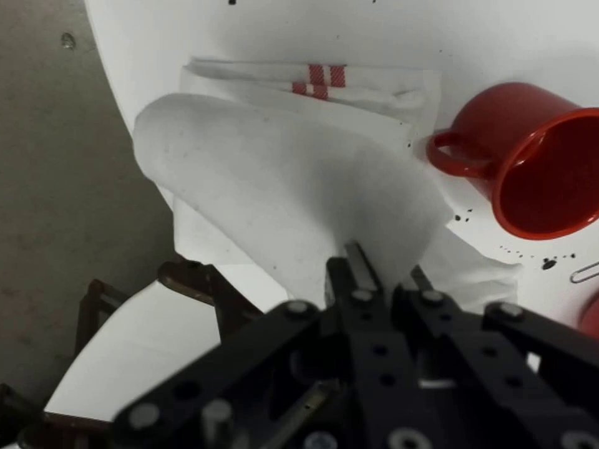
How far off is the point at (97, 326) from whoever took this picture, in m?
Looks like 1.228 meters.

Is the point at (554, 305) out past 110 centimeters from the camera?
No

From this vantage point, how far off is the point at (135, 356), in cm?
That's 90.9 centimeters.

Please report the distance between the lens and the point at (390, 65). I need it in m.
Estimated at 0.323 meters.

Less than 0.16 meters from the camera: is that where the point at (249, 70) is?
No

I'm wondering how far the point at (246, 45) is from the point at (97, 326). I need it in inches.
Roughly 44.6 inches.

